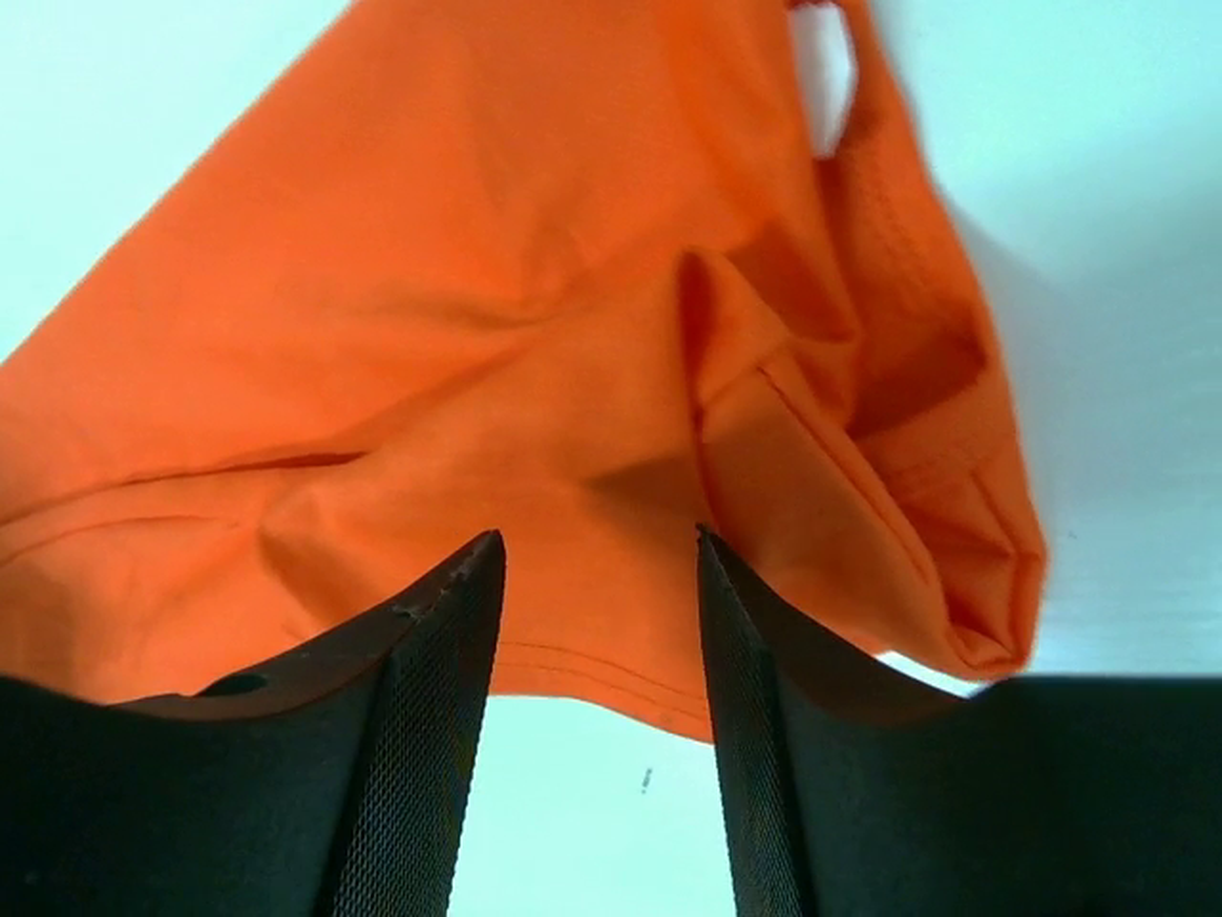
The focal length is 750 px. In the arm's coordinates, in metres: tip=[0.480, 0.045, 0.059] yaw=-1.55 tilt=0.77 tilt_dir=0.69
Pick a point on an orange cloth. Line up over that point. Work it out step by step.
Orange cloth: pixel (524, 272)
Where the gripper would land: (662, 509)
Gap right in the image ≈ -0.050 m
Gap up in the image ≈ 0.050 m
Image right, in the arm's axes = (cos(yaw), sin(yaw)) = (cos(-1.55), sin(-1.55)) = (0.021, -1.000)
Image up, in the arm's axes = (-sin(yaw), cos(yaw)) = (1.000, 0.021)
Move = gap right · image right + gap up · image up = -0.050 · (0.021, -1.000) + 0.050 · (1.000, 0.021) = (0.049, 0.051) m
New position = tip + move = (0.480, 0.045) + (0.049, 0.051) = (0.529, 0.096) m
Distance to move = √(0.049² + 0.051²) = 0.071 m
Lined up already (within 0.02 m)? 0.071 ≥ 0.02, so no
